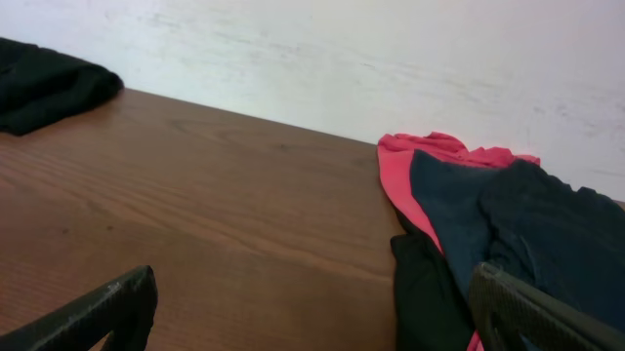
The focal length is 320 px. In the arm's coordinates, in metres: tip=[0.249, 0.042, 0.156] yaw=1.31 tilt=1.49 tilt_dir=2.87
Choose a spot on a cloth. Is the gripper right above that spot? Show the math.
Cloth: at (515, 222)
Spot straight below the gripper: below the image
Gap right in the image ≈ 0.239 m
Gap up in the image ≈ 0.208 m
Image right, in the arm's axes = (cos(yaw), sin(yaw)) = (cos(1.31), sin(1.31)) = (0.258, 0.966)
Image up, in the arm's axes = (-sin(yaw), cos(yaw)) = (-0.966, 0.258)
Move = gap right · image right + gap up · image up = 0.239 · (0.258, 0.966) + 0.208 · (-0.966, 0.258) = (-0.139, 0.285) m
New position = tip + move = (0.249, 0.042) + (-0.139, 0.285) = (0.110, 0.327) m
Distance to move = √((-0.139)² + 0.285²) = 0.317 m
Lined up (within 0.02 m)? 0.317 ≥ 0.02, so no
